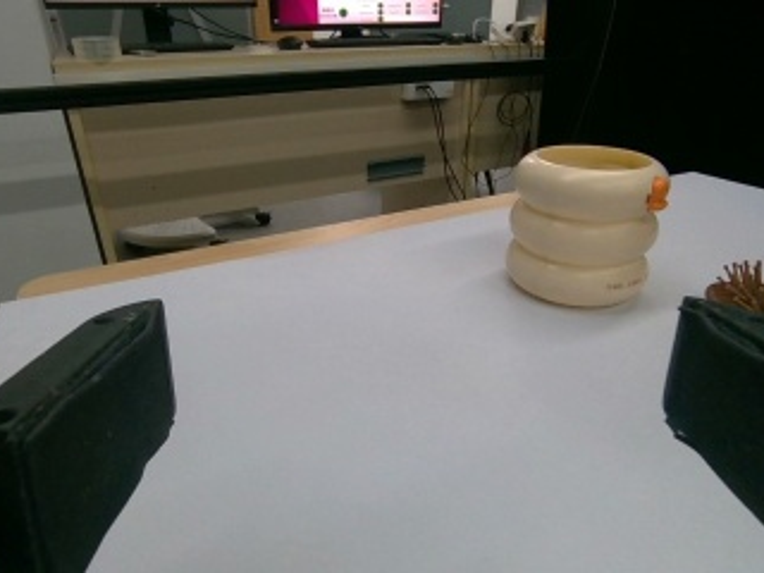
width (the cup) (cm): 9.7
